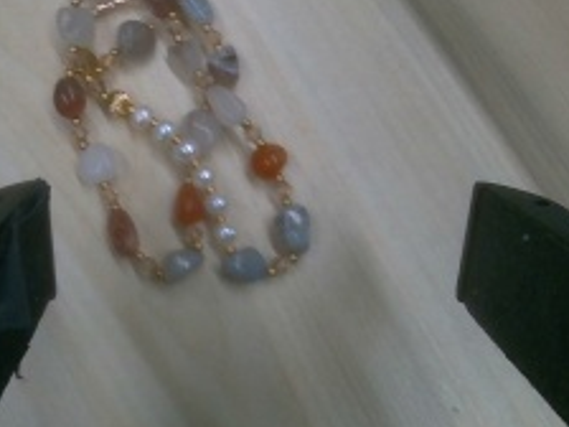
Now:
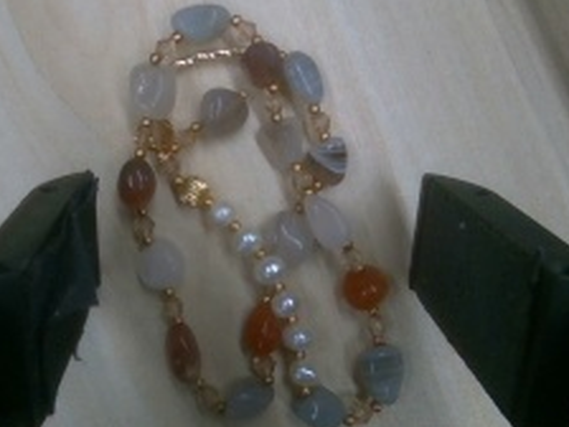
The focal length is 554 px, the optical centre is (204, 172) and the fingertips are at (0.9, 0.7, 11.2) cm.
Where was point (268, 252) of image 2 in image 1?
[183, 138]
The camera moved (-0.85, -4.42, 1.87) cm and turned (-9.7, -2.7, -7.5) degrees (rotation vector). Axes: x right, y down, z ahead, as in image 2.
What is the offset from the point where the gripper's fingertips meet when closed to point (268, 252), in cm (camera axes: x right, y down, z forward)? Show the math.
Same point in image 1: (183, 138)
Lens distortion: small
Corrected for the turn = (183, 138) rotated by (9.7, 2.7, 7.5) degrees = (220, 41)
Parallax in y = 41 - 252 = -211 px
Pixels from centre = 41 - 172 = -131 px
Depth = (focal length × move down - pixels from centre × move ahead) / parallax = (554 × (-4.42) - (-131) × 1.87) / (-211) = (-2448.68 - (-244.97)) / (-211) = -2203.71 / (-211) = 10.4 cm
Right of the camera = (x - centre x) × depth / focal length = (268 - 204) × 10.4 / 554 = 1.2 cm
Down from the camera = (y - centre y) × depth / focal length = (252 - 172) × 10.4 / 554 = 1.5 cm
Offset = (right, down, depth) - fingertips = (1.2, 1.5, 10.4) - (0.9, 0.7, 11.2) = (0.3, 0.8, -0.8) cm
Would closing now pinch that exact spot? yes
